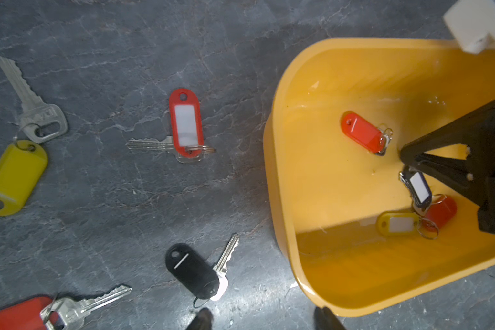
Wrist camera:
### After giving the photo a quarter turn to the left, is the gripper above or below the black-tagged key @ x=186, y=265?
Above

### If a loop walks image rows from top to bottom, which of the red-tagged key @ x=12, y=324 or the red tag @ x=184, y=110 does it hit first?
The red tag

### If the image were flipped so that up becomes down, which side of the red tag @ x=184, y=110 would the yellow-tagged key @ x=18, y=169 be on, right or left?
Left

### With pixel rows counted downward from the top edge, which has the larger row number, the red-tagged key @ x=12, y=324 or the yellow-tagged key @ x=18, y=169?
The red-tagged key

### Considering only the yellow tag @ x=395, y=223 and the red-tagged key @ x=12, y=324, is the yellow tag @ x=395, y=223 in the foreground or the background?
The background

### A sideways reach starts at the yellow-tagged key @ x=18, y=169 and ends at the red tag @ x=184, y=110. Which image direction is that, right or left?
Right

